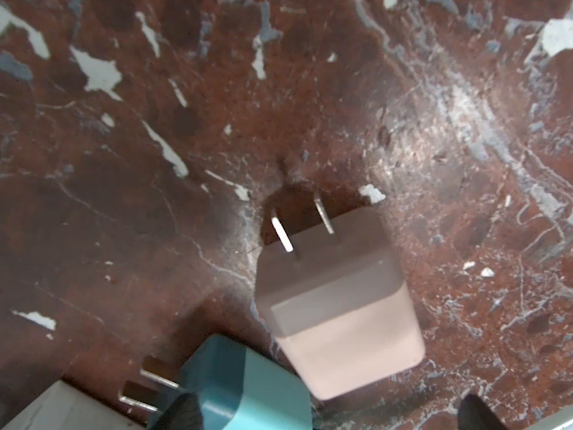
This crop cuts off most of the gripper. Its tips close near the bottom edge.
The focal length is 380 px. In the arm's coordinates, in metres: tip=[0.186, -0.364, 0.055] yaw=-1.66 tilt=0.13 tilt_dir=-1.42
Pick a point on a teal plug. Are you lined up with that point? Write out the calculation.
Teal plug: pixel (253, 397)
Where the gripper would land: (323, 352)
Offset right in the picture ≈ -0.022 m
Offset up in the picture ≈ -0.022 m
Picture right, in the arm's axes = (cos(yaw), sin(yaw)) = (cos(-1.66), sin(-1.66)) = (-0.089, -0.996)
Picture up, in the arm's axes = (-sin(yaw), cos(yaw)) = (0.996, -0.089)
Move = offset right × picture right + offset up × picture up = -0.022 × (-0.089, -0.996) + (-0.022) × (0.996, -0.089) = (-0.020, 0.024) m
Goal = tip + move = (0.186, -0.364) + (-0.020, 0.024) = (0.166, -0.340) m
Length of the move = √((-0.020)² + 0.024²) = 0.031 m
Lined up (within 0.02 m)? 0.031 ≥ 0.02, so no
